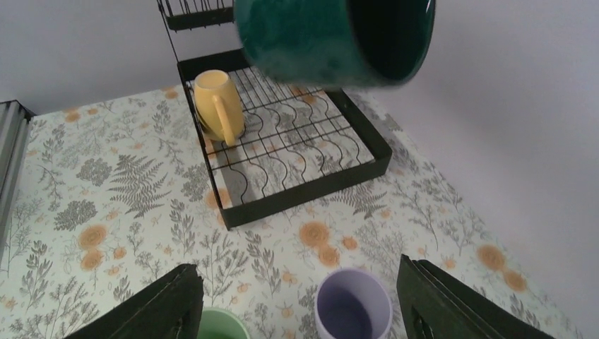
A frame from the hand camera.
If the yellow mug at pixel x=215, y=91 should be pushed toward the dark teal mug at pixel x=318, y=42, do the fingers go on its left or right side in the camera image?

left

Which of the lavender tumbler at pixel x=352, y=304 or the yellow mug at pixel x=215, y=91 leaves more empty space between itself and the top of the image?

the lavender tumbler

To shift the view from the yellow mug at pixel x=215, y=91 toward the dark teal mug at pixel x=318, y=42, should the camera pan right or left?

right

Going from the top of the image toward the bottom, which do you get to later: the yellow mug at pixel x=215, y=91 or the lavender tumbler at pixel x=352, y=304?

the lavender tumbler

